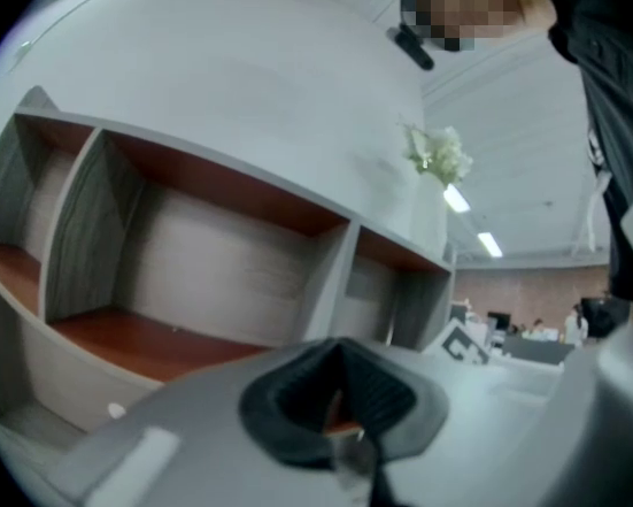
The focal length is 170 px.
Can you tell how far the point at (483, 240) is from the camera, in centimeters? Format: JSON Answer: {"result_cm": 223.9}
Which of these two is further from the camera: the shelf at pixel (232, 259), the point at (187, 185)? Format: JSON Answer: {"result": "shelf at pixel (232, 259)"}
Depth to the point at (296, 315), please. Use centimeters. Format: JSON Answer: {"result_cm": 26.0}
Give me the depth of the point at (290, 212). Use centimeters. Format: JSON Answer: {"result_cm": 21.3}
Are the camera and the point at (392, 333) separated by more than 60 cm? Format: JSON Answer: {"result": false}
